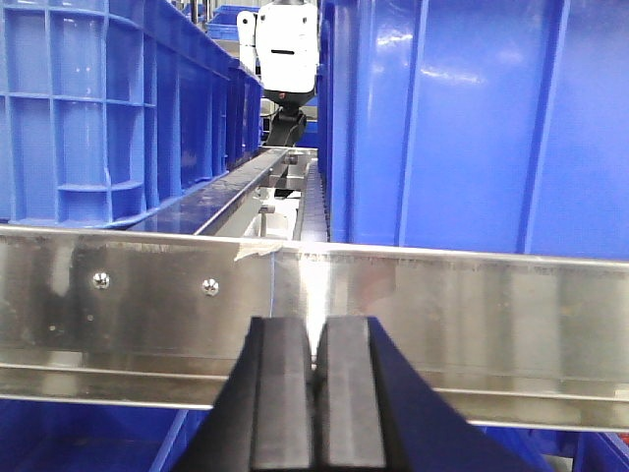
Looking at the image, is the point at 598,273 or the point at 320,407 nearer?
the point at 320,407

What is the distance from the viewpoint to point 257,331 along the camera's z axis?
0.338ft

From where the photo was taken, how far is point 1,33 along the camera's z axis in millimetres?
269

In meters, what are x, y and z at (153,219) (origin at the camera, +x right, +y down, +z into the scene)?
(-0.107, 0.000, 0.325)

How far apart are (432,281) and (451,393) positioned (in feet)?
0.218

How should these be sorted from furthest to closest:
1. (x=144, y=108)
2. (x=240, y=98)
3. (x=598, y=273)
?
(x=240, y=98) → (x=144, y=108) → (x=598, y=273)

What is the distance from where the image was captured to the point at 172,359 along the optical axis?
10.20 inches

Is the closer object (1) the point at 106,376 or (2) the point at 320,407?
(2) the point at 320,407

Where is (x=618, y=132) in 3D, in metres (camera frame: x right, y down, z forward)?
(0.158, -0.045, 0.255)

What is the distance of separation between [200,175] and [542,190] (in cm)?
40.7

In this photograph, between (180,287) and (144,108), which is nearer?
(180,287)

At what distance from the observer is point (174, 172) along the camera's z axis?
41.4 cm

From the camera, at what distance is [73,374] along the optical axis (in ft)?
0.855

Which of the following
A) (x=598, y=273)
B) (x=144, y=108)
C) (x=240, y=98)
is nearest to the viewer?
(x=598, y=273)

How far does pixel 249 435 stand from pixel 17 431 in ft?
3.400

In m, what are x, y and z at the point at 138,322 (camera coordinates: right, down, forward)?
(-0.091, 0.053, 0.253)

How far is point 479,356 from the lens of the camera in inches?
10.16

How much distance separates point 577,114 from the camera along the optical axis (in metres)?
0.253

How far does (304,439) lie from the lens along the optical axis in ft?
0.249

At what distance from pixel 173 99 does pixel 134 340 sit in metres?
0.220

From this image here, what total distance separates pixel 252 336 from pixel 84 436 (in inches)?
39.42

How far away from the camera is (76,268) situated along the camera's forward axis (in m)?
0.245

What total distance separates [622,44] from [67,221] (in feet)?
1.052
